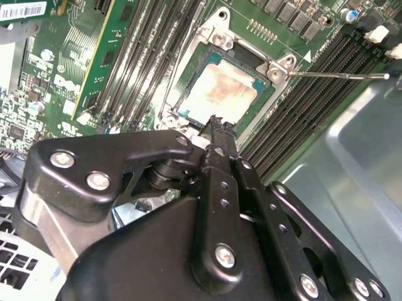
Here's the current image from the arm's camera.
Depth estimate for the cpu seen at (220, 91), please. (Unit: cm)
17.8 centimetres
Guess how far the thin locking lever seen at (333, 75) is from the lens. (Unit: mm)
169 millimetres
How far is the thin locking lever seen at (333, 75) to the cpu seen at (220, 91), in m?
0.078 metres
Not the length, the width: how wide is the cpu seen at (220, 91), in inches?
1.7 inches
